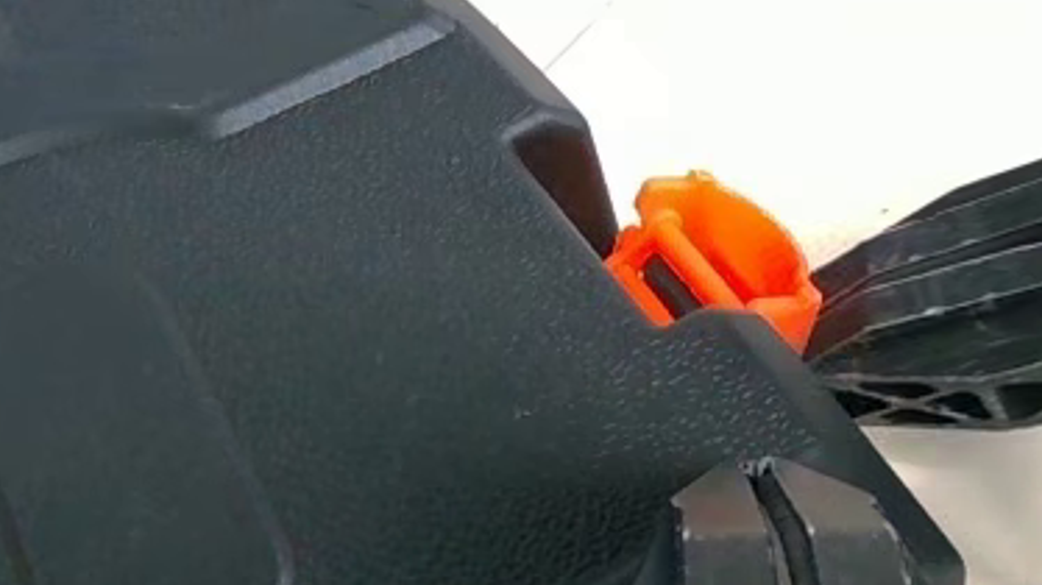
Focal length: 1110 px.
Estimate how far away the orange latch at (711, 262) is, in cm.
14.9
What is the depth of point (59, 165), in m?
0.13
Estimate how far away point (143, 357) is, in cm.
11.3
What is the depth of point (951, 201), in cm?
15.0
